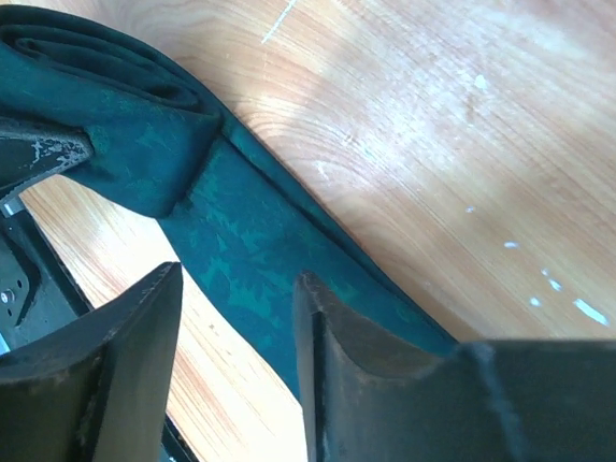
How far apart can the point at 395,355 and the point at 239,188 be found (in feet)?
0.39

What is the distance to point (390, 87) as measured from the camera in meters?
0.15

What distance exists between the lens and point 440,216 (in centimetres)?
15.1

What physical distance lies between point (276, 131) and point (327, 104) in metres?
0.02

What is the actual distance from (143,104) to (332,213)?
3.13 inches

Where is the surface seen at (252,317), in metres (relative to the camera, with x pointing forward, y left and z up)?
(0.197, 0.024, -0.037)

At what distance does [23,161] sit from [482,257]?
0.16 meters

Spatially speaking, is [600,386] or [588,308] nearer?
[600,386]

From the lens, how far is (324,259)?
17.3cm

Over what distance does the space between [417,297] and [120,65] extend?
136 millimetres

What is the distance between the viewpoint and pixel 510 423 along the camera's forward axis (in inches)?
1.41

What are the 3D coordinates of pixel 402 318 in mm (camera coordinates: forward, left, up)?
(163, -32, -30)

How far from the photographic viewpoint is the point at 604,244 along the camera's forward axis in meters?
0.13

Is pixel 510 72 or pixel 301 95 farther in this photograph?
pixel 301 95

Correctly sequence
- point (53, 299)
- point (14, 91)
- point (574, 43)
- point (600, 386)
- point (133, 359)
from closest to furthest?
point (600, 386) → point (133, 359) → point (574, 43) → point (14, 91) → point (53, 299)

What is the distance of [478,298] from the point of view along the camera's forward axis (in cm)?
15.2

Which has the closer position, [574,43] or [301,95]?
[574,43]

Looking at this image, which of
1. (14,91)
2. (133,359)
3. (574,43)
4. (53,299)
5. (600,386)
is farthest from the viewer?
(53,299)

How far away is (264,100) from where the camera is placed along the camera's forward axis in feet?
0.57

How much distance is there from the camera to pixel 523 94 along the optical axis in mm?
130

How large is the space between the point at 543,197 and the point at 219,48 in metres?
0.12

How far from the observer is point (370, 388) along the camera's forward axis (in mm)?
61

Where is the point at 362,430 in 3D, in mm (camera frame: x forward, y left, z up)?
(65, -7, -27)
